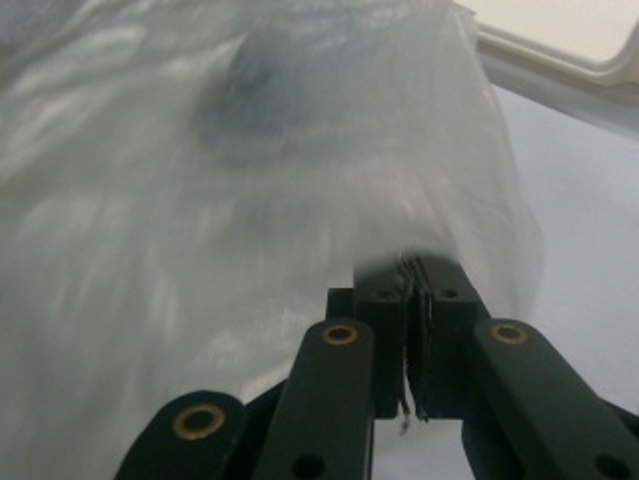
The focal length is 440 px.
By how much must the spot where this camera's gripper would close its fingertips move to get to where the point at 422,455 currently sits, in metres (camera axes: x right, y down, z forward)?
(0.016, 0.067, 0.034)

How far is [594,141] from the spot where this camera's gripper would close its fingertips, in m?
0.15

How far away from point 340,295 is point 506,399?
0.126 ft

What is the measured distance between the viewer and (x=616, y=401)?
13.7 cm

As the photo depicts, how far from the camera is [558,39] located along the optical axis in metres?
0.24

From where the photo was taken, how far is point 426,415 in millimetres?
77

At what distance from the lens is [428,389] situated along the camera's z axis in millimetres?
77

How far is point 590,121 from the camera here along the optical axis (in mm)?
202

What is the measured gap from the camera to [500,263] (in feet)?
0.54

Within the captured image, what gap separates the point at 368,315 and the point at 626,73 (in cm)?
19.7

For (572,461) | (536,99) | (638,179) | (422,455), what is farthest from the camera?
(536,99)

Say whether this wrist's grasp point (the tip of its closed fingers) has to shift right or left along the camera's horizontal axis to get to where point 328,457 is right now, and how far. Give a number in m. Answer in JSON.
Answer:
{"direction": "left", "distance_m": 0.018}

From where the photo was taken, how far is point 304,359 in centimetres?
6.6

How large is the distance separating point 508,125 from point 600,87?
52 mm

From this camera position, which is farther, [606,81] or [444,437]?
[606,81]

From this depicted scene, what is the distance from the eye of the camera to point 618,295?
0.15 m

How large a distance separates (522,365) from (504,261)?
114mm

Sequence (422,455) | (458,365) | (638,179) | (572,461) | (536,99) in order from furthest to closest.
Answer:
(536,99) → (638,179) → (422,455) → (458,365) → (572,461)

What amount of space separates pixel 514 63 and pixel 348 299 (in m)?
0.21

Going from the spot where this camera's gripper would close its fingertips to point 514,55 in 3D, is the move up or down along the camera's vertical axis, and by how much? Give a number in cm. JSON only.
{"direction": "up", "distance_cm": 10.6}

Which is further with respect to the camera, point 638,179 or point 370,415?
point 638,179

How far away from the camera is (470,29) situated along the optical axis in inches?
9.07

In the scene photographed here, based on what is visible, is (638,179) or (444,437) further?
(638,179)

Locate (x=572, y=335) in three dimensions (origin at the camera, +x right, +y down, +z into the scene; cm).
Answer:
(9.3, 3.5, 15.2)

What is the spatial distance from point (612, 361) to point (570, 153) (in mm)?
100

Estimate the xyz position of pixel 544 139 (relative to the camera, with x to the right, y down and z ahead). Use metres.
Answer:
(0.110, -0.050, 0.203)

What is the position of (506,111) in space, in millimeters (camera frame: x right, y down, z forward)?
(98, -68, 220)
